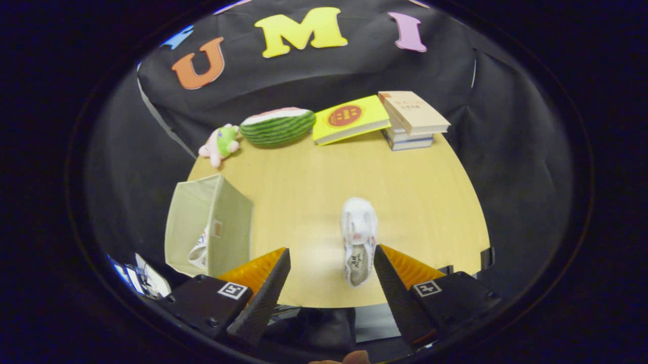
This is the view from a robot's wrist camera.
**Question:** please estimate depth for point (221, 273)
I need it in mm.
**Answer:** 249 mm.

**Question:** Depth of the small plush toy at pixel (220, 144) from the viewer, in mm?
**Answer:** 541 mm.

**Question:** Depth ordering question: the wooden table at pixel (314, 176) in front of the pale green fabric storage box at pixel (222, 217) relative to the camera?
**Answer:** No.

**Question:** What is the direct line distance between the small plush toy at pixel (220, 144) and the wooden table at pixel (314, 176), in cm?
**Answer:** 42.5 cm.

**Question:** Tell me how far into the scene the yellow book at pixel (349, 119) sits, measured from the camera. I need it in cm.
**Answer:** 51.6 cm.

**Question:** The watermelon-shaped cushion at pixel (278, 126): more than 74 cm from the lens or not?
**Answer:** No.

